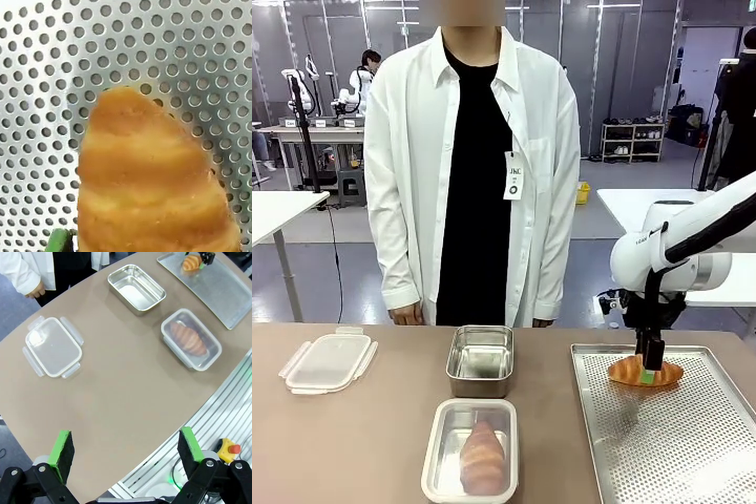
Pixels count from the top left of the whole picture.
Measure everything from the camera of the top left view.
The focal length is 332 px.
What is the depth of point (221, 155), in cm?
14.9
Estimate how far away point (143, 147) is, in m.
0.11
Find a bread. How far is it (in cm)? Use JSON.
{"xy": [148, 192], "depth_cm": 11.4}
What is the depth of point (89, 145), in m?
0.12
